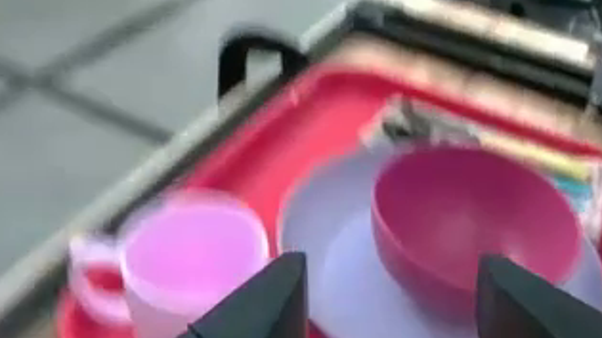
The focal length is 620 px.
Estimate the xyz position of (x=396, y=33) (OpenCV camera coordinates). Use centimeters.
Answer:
(12.4, -17.4, 79.3)

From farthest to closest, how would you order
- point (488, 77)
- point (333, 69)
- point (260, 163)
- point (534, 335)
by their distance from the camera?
point (488, 77), point (333, 69), point (260, 163), point (534, 335)

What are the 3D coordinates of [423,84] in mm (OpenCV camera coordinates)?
(144, -98, 718)

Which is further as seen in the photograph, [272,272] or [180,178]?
[180,178]

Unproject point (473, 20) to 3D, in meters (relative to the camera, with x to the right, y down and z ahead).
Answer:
(0.240, -0.207, 0.851)

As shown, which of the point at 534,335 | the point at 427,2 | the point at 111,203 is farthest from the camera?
the point at 427,2

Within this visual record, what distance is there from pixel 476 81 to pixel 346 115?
0.194m

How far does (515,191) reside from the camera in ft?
1.544

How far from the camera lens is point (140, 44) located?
249.5 centimetres

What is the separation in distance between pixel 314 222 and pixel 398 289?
0.278ft

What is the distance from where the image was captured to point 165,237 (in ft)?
1.294

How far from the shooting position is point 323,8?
2914mm

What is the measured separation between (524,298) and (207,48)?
2518mm

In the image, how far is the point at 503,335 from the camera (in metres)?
0.089

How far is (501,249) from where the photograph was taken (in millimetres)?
476

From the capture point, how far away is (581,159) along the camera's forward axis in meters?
0.609

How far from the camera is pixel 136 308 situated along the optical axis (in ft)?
1.175

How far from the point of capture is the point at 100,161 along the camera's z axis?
1.917 meters

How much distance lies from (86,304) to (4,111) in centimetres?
188.6

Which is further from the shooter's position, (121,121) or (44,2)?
(44,2)

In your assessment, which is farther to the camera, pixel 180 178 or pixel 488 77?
pixel 488 77

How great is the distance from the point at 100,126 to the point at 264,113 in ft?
5.119

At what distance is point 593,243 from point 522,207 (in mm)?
100
